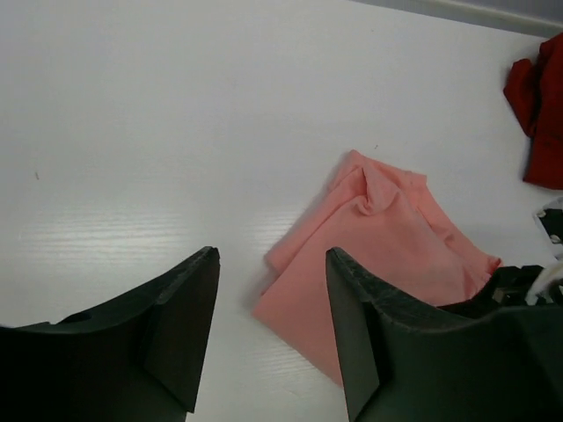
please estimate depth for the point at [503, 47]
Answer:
50.4 centimetres
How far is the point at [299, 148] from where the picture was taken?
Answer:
40.0 centimetres
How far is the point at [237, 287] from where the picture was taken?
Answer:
36.2 centimetres
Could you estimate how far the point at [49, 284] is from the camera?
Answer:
31.6 centimetres
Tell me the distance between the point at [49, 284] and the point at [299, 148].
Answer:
28.8 centimetres
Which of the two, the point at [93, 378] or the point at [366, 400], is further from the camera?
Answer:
the point at [366, 400]
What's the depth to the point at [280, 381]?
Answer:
36.4 centimetres
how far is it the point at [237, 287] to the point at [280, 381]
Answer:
11.0 centimetres
